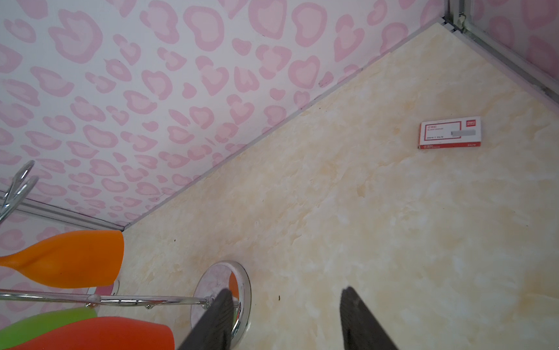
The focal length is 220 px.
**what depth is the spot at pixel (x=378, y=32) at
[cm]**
Approximately 44.4 cm

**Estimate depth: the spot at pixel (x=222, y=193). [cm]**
Approximately 57.3 cm

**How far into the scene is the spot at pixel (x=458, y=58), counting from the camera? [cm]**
Approximately 35.2 cm

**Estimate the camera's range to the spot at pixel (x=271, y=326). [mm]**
Approximately 347 mm

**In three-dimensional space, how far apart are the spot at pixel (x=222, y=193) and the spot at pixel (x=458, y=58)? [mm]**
Approximately 543 mm

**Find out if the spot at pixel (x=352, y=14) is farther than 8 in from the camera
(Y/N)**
Y

